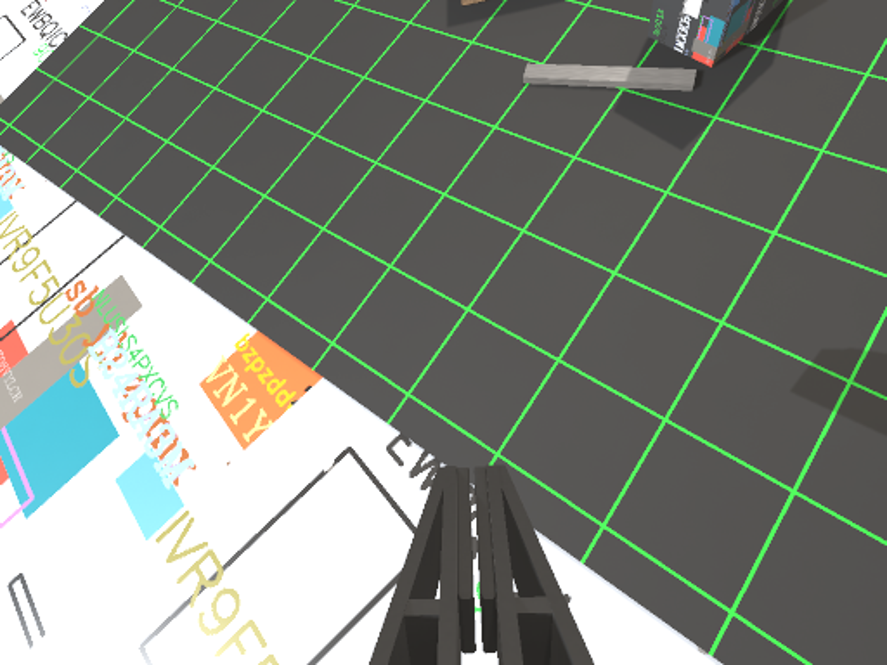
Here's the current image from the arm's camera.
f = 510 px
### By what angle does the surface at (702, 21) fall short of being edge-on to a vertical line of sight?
About 0°.

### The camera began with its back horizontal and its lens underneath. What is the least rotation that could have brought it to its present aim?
About 25°.

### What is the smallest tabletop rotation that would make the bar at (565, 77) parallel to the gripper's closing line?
About 19°.

